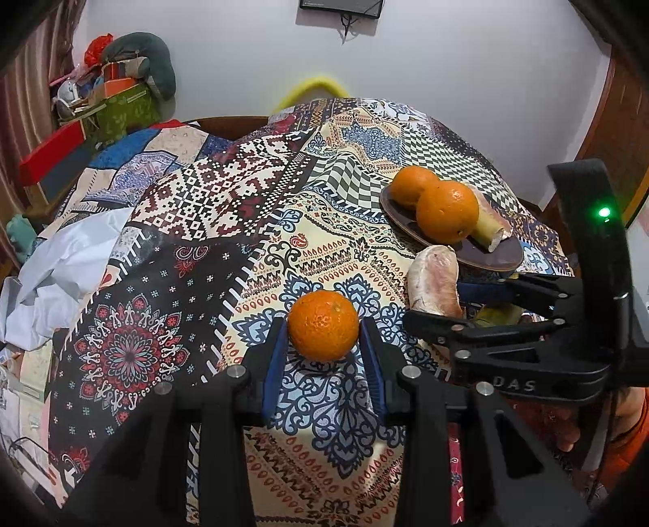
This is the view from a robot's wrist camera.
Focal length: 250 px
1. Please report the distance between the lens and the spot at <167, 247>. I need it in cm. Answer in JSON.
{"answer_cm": 20.9}
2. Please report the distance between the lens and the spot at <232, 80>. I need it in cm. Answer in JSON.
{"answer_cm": 106.5}
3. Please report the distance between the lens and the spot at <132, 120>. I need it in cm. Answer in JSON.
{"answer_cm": 86.8}
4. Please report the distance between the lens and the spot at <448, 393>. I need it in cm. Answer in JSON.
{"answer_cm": 6.6}
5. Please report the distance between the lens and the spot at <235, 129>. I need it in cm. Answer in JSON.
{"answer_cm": 74.5}
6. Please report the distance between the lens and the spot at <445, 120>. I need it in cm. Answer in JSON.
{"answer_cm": 126.8}
